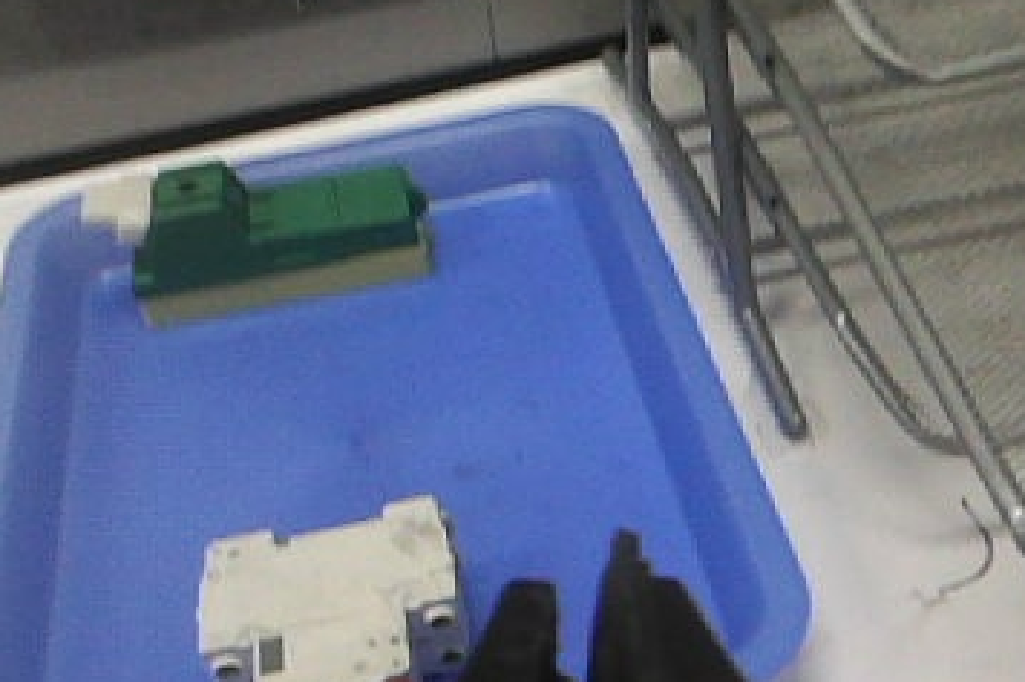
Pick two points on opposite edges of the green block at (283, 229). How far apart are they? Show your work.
Physical span: about 11.5 cm
Edges: (136, 250), (424, 209)
Span in the image = sqrt((424 - 136)^2 + (250 - 209)^2) = 291 px
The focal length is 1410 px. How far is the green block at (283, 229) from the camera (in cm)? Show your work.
Depth = focal length * physical span / span in the image = 1410 * 11.5 / 291 = 55.7 cm
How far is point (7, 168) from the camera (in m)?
0.680
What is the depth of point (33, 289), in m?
0.568
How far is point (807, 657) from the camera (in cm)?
43.2
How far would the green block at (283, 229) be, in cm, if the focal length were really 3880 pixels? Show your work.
Depth = focal length * physical span / span in the image = 3880 * 11.5 / 291 = 153.3 cm
